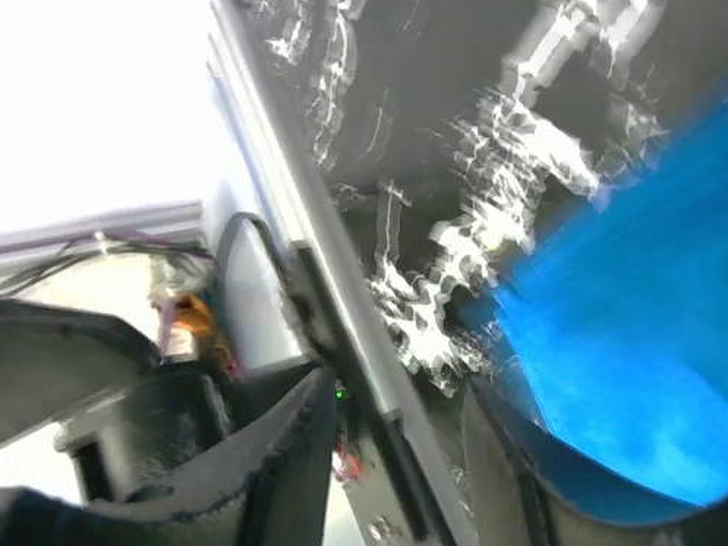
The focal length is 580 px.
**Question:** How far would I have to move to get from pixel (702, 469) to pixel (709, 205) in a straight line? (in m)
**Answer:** 0.069 metres.

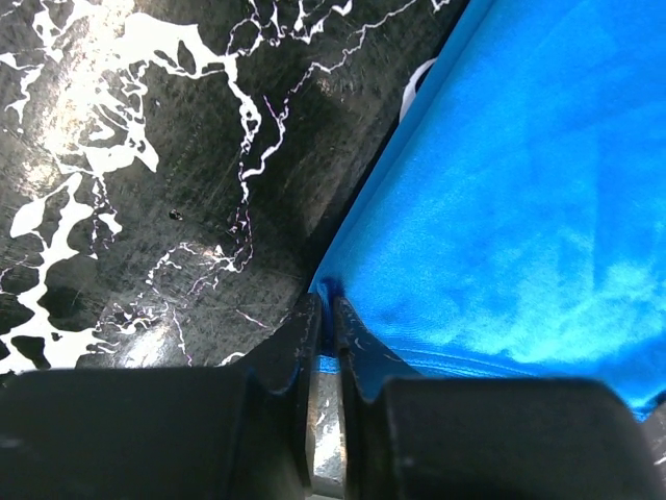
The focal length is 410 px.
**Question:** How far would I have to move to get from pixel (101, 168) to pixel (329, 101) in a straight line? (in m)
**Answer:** 0.072 metres.

